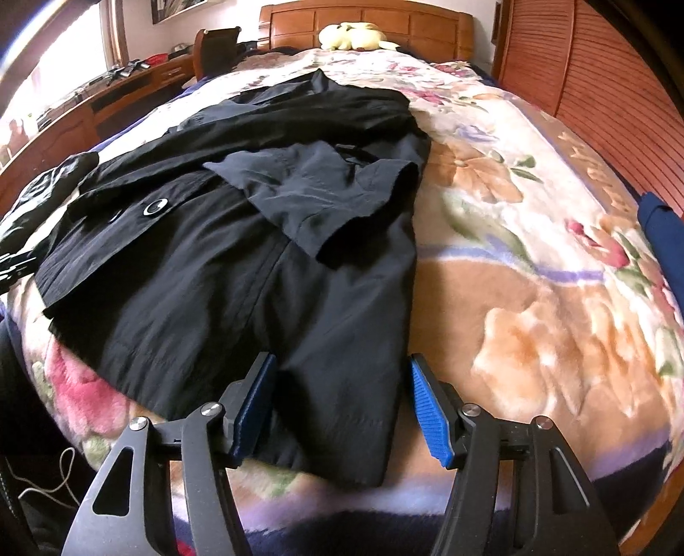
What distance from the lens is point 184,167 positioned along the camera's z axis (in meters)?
0.22

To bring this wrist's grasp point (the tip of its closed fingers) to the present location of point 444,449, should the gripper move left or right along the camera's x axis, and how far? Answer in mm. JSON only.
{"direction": "right", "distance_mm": 28}

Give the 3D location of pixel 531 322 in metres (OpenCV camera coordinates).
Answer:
(0.108, 0.020, 0.127)

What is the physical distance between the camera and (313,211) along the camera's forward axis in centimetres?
15.7

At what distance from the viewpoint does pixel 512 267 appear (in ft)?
0.51

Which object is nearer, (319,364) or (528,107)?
(319,364)

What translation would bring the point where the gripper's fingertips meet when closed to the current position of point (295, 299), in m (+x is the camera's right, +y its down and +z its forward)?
(-0.024, -0.030, 0.003)

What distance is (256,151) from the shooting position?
22.9 centimetres

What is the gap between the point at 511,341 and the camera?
0.12 meters

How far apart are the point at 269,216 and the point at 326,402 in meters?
0.11

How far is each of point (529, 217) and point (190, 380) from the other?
27.6 cm

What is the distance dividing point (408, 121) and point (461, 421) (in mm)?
315

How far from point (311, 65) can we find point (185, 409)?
1236 mm

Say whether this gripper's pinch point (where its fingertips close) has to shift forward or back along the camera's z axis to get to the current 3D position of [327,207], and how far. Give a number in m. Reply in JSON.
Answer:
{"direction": "forward", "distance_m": 0.029}

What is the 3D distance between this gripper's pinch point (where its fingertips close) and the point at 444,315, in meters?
0.06

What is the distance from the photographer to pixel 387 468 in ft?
0.29

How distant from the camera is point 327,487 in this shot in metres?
0.09

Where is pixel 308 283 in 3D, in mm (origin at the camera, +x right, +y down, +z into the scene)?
(-17, -1, 138)

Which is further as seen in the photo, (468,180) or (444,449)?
(468,180)

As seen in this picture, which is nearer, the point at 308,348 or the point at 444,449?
the point at 444,449

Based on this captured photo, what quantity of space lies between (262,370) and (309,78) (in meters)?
0.60

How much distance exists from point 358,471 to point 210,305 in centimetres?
10.0

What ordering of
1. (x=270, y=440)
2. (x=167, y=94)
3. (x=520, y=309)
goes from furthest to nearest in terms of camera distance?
1. (x=167, y=94)
2. (x=520, y=309)
3. (x=270, y=440)

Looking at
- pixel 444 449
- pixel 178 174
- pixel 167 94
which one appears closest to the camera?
pixel 444 449

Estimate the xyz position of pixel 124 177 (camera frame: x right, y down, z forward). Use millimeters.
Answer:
(-236, -119, 207)

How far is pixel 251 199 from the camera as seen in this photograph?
0.17m

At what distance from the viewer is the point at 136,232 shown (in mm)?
151
